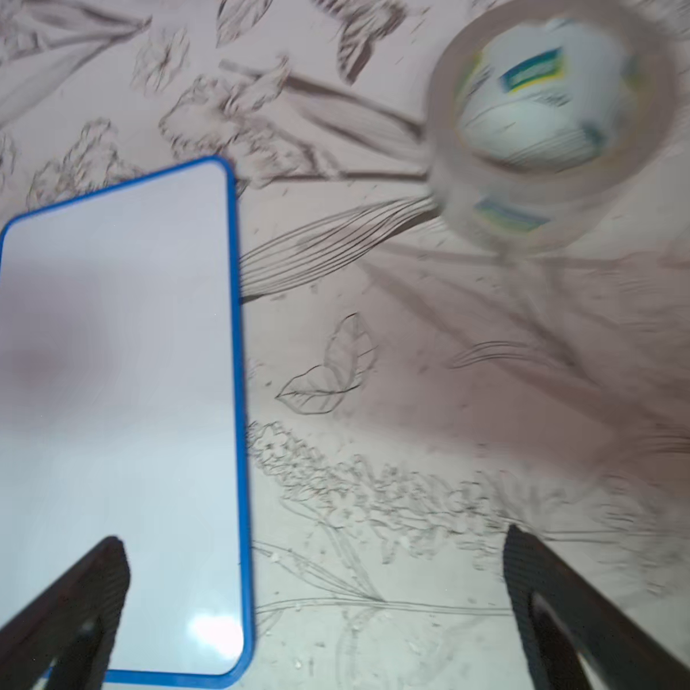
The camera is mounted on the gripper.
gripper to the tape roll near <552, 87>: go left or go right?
right

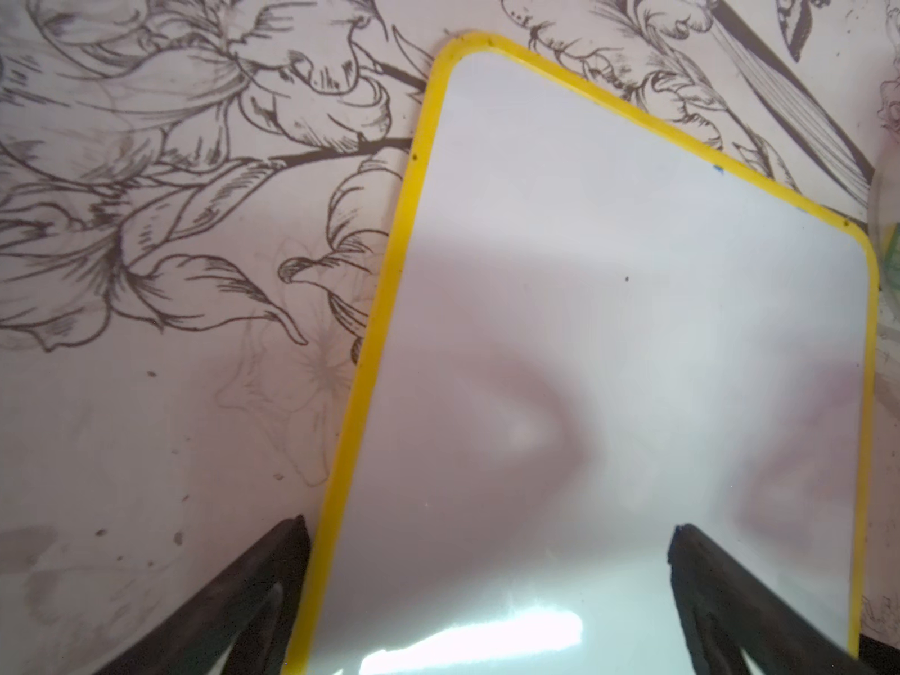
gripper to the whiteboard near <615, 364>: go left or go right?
right

